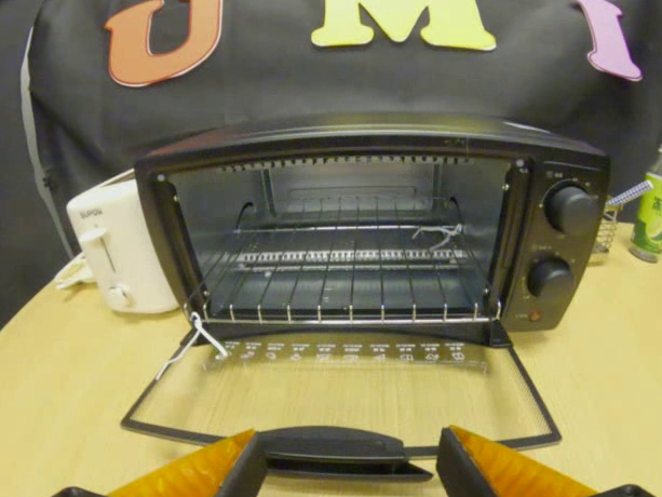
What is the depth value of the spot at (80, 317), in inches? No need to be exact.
~14 in
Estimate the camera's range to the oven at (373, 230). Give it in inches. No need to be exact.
~16 in
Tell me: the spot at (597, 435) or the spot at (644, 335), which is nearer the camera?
The spot at (597, 435)
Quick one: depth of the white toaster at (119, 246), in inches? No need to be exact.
~12 in
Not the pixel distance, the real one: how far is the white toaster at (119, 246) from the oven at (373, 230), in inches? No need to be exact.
~11 in
